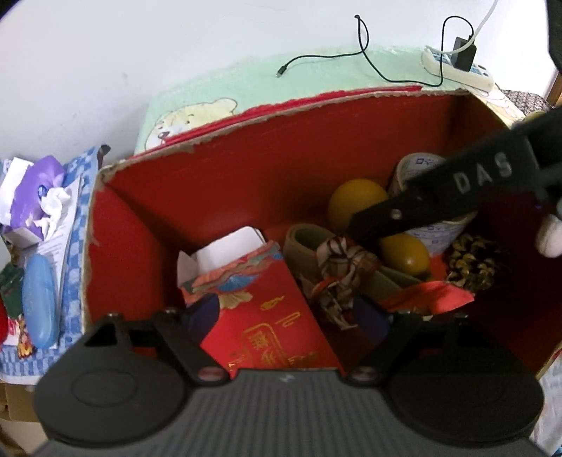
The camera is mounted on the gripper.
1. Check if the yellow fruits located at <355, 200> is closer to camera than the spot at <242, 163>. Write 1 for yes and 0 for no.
0
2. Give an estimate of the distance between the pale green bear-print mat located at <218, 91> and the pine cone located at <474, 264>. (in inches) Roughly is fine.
Best guess: 17 in.
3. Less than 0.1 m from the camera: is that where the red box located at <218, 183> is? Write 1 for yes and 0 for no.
0
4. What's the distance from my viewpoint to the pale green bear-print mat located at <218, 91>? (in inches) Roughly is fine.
The depth is 16 in.
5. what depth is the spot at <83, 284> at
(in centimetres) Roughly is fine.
I'd estimate 9 cm.
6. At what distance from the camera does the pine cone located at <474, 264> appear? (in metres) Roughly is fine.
I'd say 0.17 m.
